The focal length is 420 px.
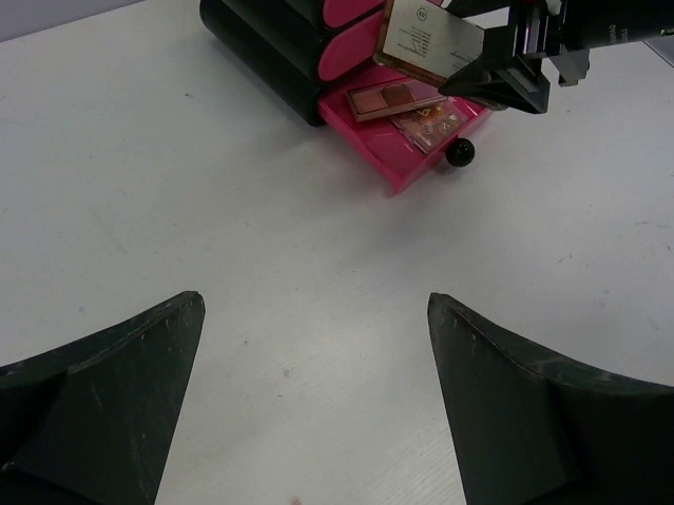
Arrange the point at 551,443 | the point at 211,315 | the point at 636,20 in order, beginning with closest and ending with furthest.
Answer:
the point at 551,443, the point at 636,20, the point at 211,315

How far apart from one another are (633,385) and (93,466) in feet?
0.333

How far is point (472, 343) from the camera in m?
0.105

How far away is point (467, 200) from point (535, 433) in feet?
1.311

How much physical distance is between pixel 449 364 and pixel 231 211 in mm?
331

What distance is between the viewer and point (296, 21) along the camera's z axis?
358 mm

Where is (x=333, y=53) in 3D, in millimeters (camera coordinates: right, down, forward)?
(-3, -181, 376)

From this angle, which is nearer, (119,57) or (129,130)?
(129,130)

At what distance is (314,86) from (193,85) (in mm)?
159

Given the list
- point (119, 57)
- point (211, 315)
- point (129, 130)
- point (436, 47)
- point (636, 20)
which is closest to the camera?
point (636, 20)

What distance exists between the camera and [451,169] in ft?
1.517

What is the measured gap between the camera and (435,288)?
1.325ft

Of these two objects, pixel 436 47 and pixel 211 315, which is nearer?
pixel 436 47

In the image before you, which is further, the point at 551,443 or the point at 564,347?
the point at 564,347

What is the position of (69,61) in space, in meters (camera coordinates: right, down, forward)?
(-0.309, -0.221, 0.469)

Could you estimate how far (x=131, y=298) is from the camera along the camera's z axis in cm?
37.0

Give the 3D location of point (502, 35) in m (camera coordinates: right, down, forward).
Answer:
(0.081, -0.106, 0.203)

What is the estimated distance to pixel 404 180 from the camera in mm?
410

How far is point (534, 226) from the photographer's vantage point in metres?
0.444

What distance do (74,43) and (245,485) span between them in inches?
20.37

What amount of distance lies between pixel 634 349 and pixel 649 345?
0.056 ft

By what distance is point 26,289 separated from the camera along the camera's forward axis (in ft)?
1.191

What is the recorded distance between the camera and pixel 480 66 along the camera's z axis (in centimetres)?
25.8
